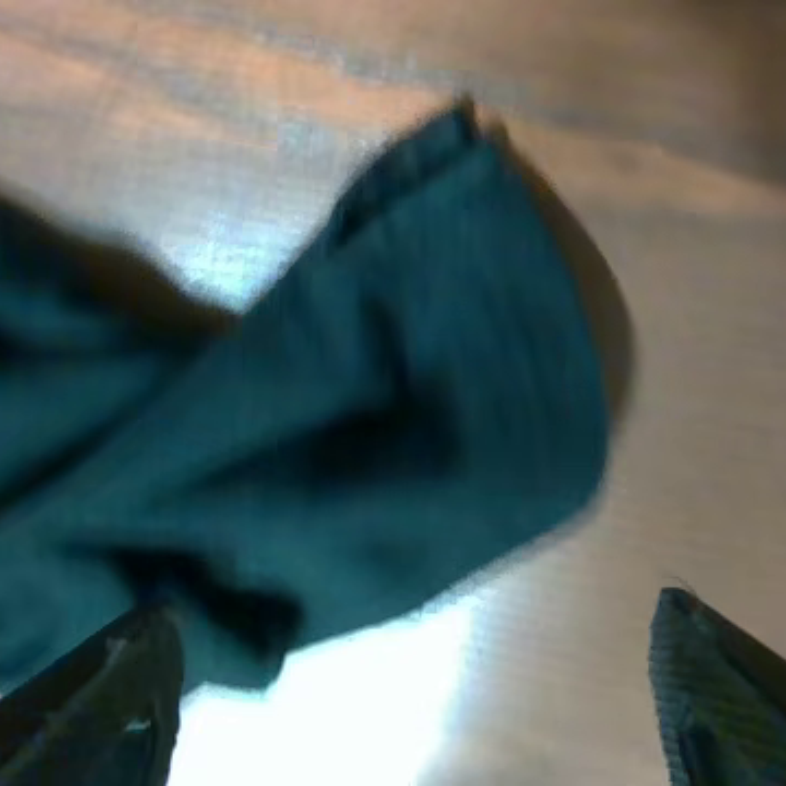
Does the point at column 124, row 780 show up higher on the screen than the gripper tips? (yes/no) No
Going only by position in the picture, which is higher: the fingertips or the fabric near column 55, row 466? The fabric near column 55, row 466
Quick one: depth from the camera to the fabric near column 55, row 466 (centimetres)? 19.7
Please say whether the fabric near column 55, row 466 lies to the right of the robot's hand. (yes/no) No
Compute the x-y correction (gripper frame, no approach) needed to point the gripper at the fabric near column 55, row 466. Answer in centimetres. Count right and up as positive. [-9.9, -3.0]
